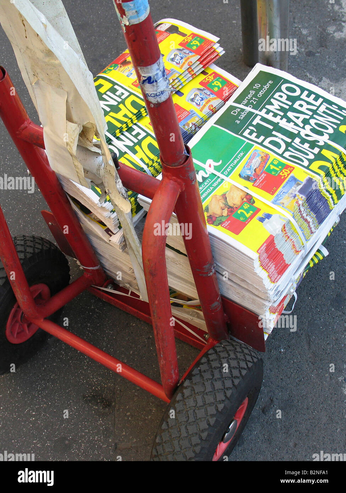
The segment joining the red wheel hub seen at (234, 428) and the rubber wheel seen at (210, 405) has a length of 4.8 inches.
